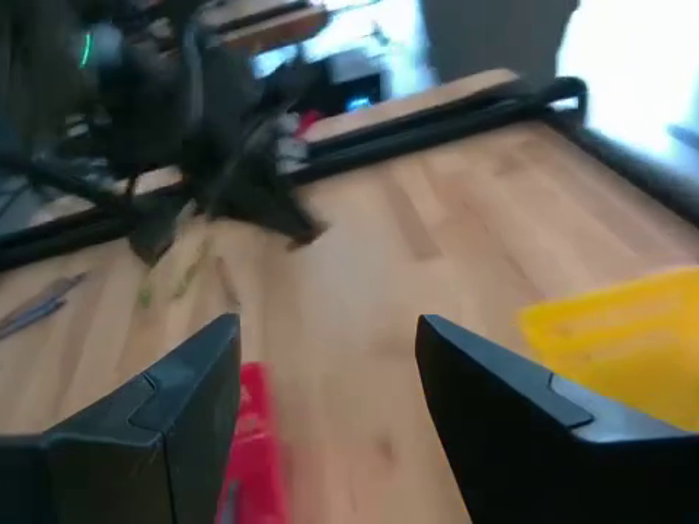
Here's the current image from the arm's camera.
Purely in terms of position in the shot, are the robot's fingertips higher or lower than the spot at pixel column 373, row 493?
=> higher
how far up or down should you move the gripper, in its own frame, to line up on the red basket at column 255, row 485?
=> down 18 cm
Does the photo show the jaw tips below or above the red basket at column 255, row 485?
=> above
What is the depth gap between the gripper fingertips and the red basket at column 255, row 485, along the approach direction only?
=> about 13 cm
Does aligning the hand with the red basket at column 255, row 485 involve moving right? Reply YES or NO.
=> NO
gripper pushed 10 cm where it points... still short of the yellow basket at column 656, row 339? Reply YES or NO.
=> YES
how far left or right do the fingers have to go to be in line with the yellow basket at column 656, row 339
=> right 21 cm
